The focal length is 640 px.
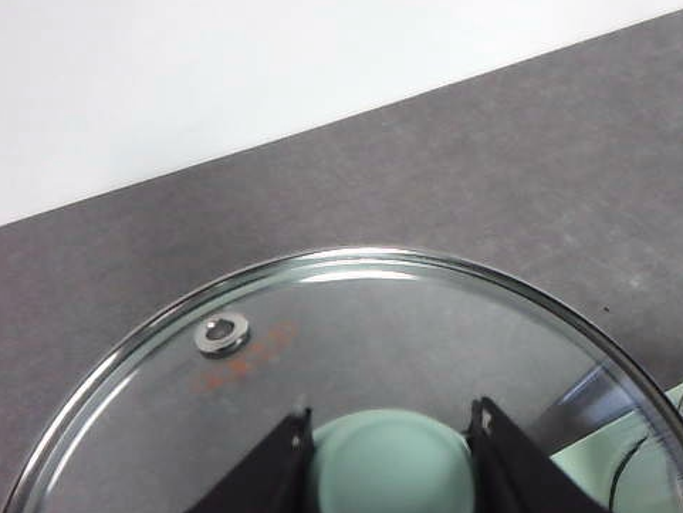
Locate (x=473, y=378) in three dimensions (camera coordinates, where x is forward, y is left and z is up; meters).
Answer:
(0.157, -0.033, -0.030)

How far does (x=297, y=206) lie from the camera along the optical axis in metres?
0.56

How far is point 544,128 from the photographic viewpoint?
2.012 ft

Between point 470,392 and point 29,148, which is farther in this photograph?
point 29,148

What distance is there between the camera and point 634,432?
151mm

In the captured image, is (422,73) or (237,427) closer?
(237,427)

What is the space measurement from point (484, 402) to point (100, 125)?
1.545 ft

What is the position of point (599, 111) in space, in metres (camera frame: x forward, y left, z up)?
(0.629, -0.257, 0.145)

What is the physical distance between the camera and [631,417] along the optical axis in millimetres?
153

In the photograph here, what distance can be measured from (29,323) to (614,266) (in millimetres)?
450

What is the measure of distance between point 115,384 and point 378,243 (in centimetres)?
38.7

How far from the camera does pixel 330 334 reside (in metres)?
0.16

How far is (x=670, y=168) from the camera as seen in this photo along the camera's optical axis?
57.8 cm

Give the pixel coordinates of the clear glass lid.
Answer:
(354, 353)

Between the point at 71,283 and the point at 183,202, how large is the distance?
0.361ft

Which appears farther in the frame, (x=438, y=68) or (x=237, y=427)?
(x=438, y=68)

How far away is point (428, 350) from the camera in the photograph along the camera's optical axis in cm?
16.4

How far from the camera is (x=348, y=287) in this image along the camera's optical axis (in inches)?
6.75
